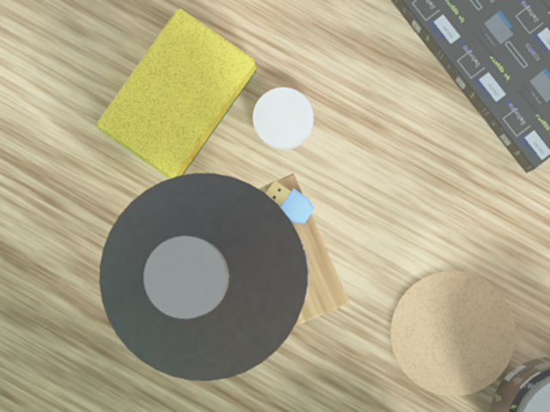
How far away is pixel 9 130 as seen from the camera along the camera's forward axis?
976mm

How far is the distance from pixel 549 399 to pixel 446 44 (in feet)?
0.845

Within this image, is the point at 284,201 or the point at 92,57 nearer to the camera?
the point at 284,201

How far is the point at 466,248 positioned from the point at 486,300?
41 millimetres

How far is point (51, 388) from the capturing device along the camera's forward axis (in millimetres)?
966

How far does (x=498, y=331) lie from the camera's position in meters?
0.954

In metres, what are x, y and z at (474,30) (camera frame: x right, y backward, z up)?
(0.140, -0.932, 0.123)

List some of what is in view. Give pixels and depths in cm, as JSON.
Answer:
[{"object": "bottle", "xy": [203, 276], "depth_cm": 48.1}, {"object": "coaster", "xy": [453, 333], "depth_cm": 95.5}]

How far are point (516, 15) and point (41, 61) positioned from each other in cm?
34.5

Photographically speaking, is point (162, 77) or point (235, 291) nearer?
point (235, 291)

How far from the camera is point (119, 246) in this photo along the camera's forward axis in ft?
1.788

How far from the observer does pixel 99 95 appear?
3.201ft

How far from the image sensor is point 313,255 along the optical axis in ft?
2.596

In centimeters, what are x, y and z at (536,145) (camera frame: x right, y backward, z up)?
(18.3, -92.6, 4.2)

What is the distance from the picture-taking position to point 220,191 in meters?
0.546

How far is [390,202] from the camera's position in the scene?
3.167ft

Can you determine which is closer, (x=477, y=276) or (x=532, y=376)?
(x=532, y=376)

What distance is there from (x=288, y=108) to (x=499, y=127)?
15.0 centimetres
